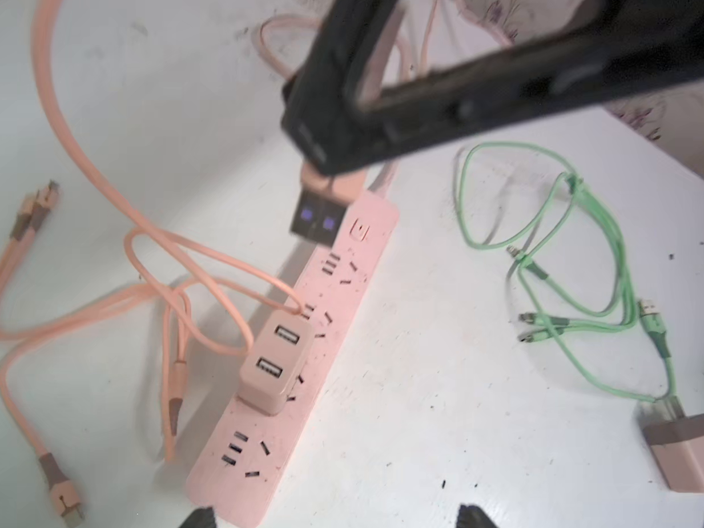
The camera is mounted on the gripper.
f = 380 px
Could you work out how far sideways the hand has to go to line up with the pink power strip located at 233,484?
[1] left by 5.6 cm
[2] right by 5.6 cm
[1]
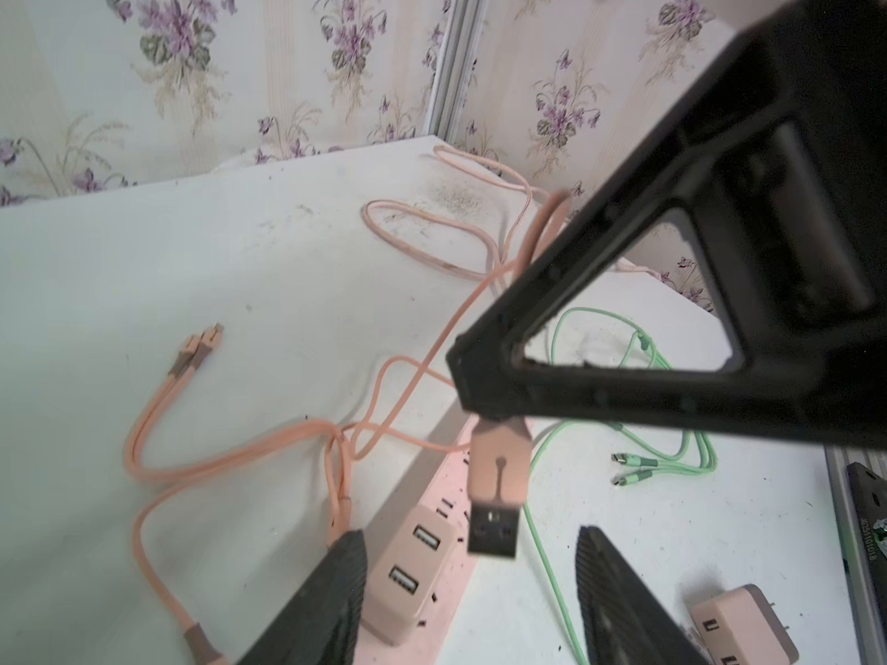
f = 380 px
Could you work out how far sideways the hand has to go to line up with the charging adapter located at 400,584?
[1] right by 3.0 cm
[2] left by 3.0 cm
[2]
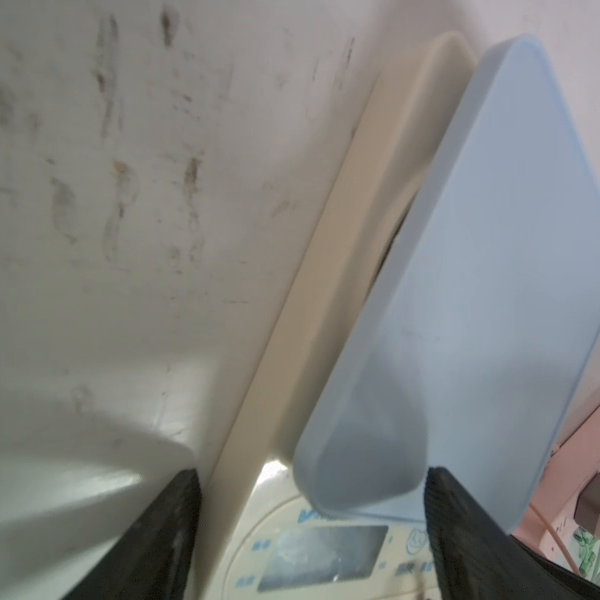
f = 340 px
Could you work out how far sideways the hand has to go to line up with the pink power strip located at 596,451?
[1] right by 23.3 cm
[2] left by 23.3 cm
[1]
